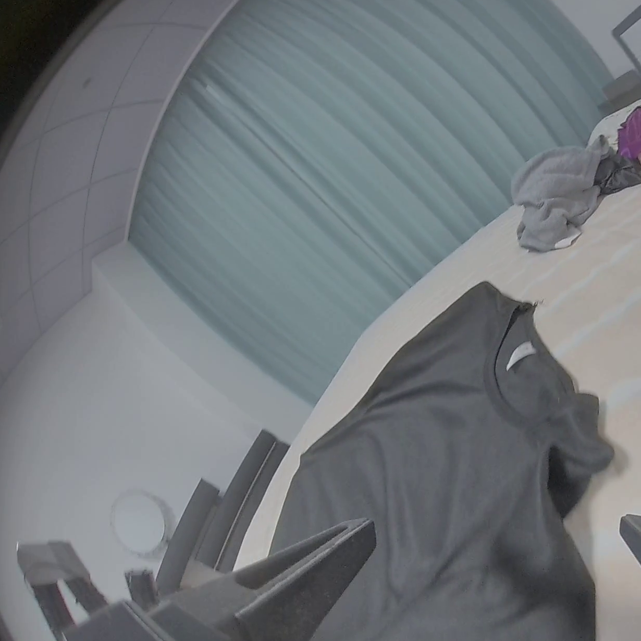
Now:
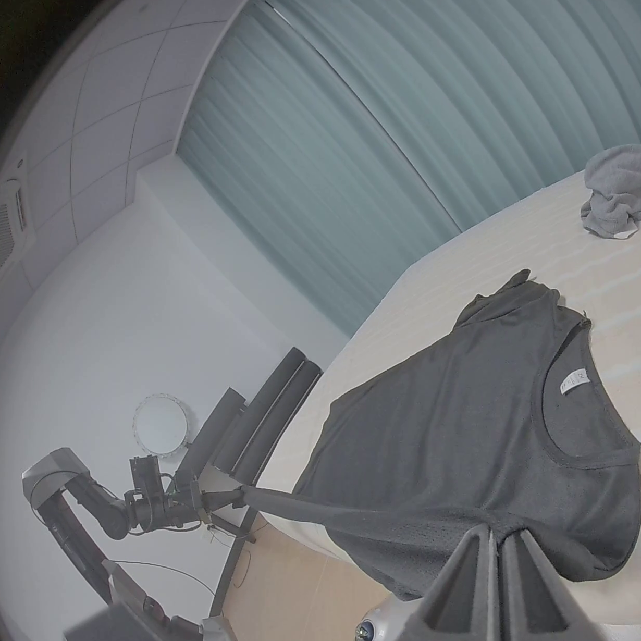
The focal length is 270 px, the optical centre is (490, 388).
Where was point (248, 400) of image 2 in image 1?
[222, 490]
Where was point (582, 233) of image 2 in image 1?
[521, 253]
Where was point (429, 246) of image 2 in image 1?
[382, 307]
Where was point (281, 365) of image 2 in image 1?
[252, 449]
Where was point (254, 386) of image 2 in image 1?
[227, 475]
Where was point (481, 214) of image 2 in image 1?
[427, 265]
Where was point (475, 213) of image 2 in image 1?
[420, 265]
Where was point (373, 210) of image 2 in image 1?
[321, 279]
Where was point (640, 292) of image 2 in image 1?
[599, 296]
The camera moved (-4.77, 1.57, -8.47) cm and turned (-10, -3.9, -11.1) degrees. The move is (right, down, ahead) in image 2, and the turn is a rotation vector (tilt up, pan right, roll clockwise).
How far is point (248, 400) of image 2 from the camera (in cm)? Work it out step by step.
Same point in image 1: (222, 490)
Lens distortion: too large to triangulate
Estimated depth ≈ 171.9 cm
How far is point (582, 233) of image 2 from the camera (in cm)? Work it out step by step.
Same point in image 1: (521, 253)
Lens distortion: too large to triangulate
Estimated depth ≈ 48.8 cm
